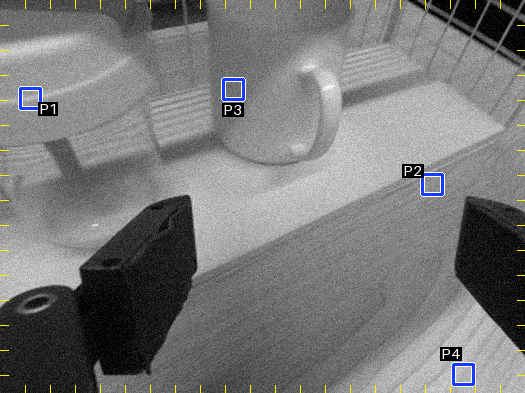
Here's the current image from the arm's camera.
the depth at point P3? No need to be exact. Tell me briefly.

Somewhere near 20 centimeters.

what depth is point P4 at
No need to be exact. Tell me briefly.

About 18 centimeters from the camera.

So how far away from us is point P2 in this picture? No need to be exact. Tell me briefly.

26 centimeters, roughly.

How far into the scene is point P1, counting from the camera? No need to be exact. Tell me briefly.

Roughly 11 centimeters.

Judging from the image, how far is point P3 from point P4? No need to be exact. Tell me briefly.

About 20 centimeters apart.

